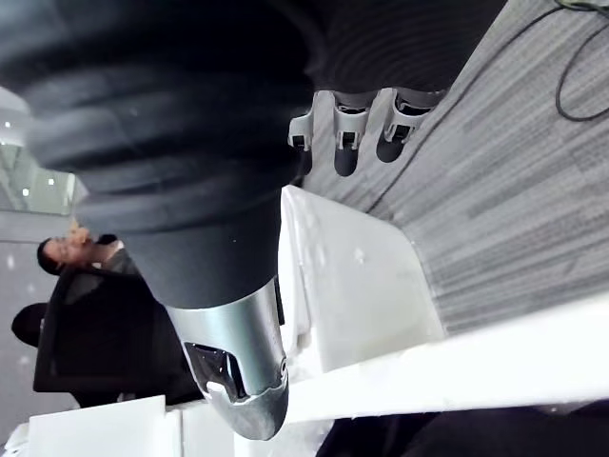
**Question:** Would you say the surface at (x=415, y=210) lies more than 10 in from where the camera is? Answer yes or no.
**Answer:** Yes

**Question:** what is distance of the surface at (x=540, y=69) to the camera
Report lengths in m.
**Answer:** 0.553 m

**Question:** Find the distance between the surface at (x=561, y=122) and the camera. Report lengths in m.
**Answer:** 0.521 m

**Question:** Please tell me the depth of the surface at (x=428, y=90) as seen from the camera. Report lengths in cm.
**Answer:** 10.6 cm

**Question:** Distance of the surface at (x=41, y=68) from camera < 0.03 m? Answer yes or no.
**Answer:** No

